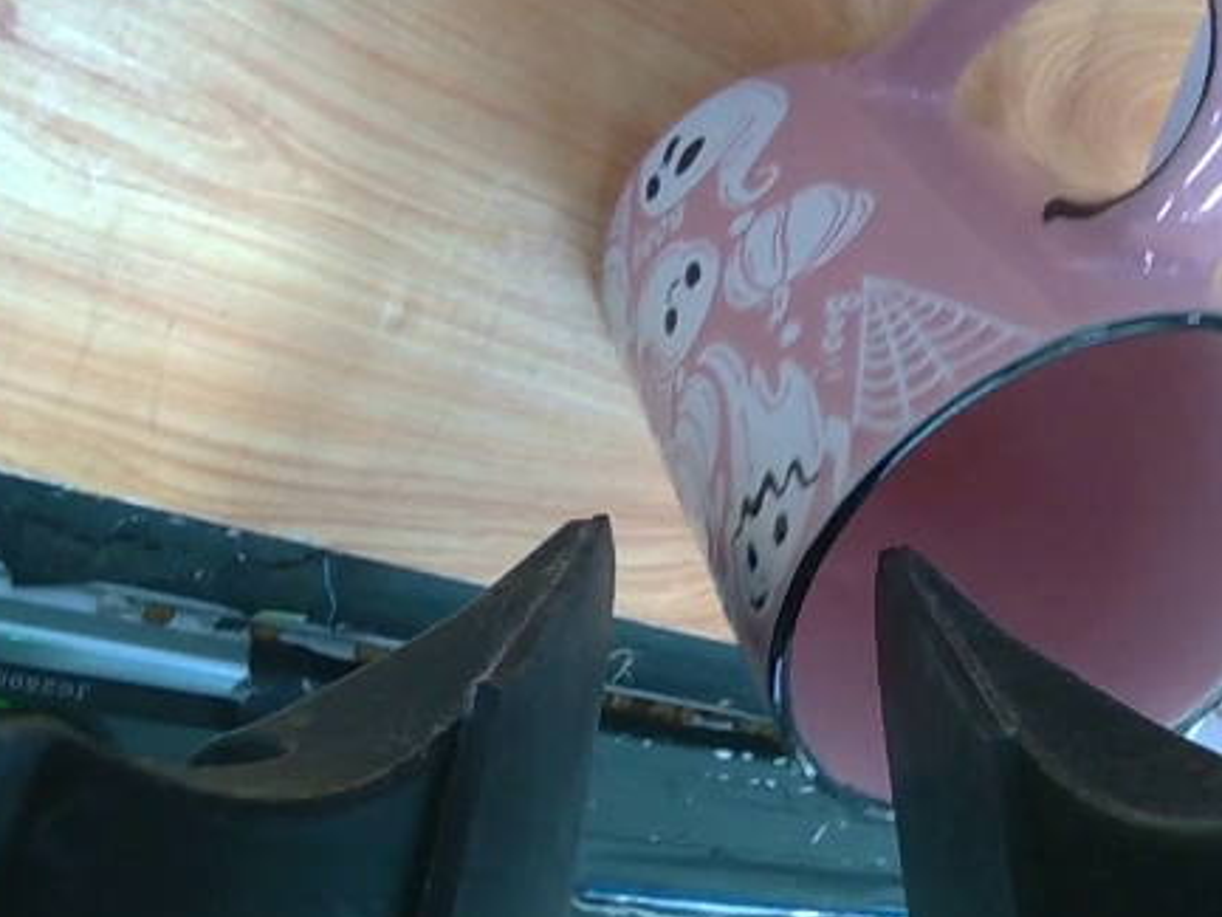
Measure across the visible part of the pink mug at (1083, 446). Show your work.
Physical span: about 12.0 cm
Edge pixels: (911, 23), (1194, 718)
Span in the image = sqrt((1194 - 911)^2 + (718 - 23)^2) = 750 px
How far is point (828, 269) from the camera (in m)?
0.149
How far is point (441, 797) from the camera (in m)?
0.070
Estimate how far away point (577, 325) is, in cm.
23.7
